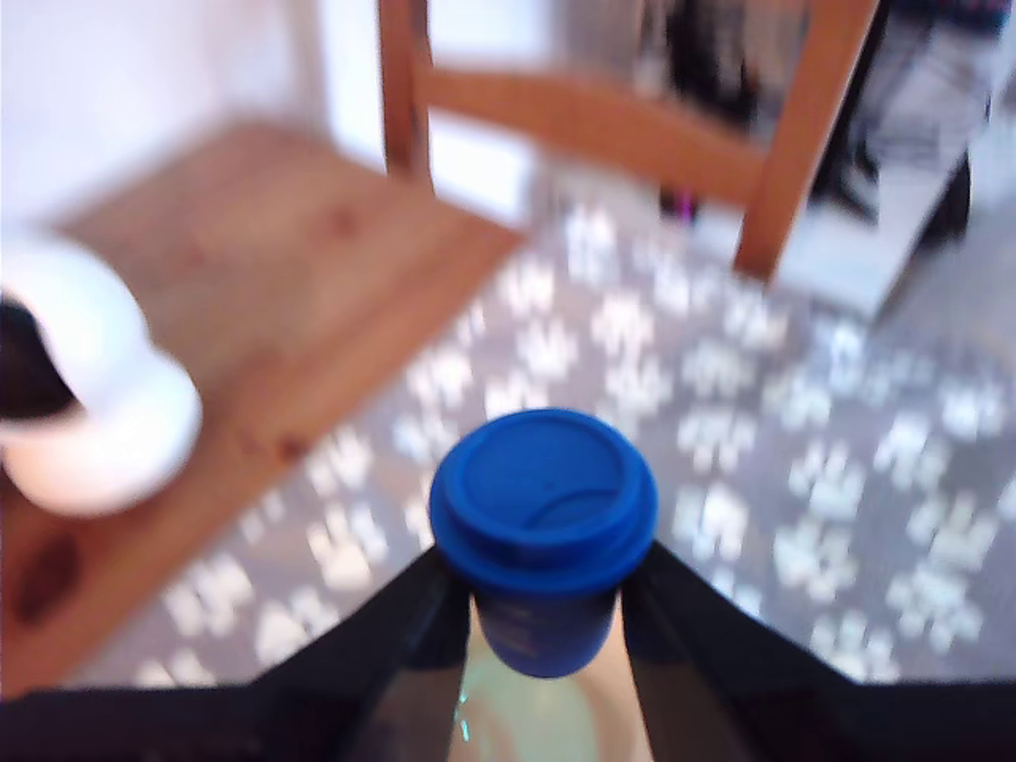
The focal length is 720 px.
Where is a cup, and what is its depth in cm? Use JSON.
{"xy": [545, 496], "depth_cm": 10.0}
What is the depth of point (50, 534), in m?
0.29
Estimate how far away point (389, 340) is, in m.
0.35
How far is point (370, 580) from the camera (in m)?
0.28
